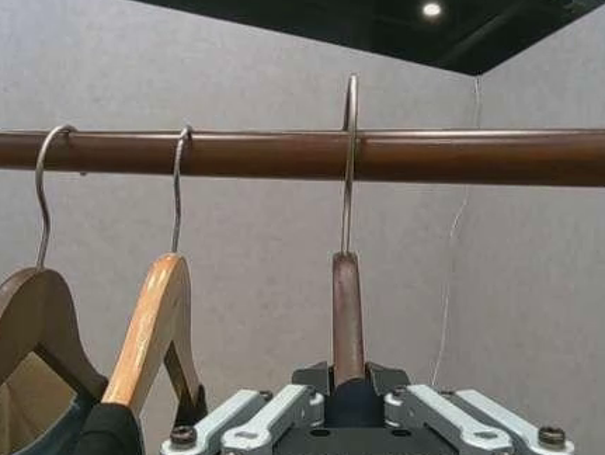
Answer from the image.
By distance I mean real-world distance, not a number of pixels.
The segment joining point x=51, y=355 and point x=524, y=75 has a length of 1.38m.
Of point x=524, y=75 and point x=323, y=208, the lower depth value goes to point x=524, y=75.
By my estimate, point x=270, y=113 is 1.98m from the camera.
The range from the camera to point x=51, y=355 is 0.33m.
Between point x=431, y=33 and point x=129, y=245, the one that comes first in depth is point x=129, y=245.
From point x=431, y=33 to point x=270, y=113 it is 1.99m.
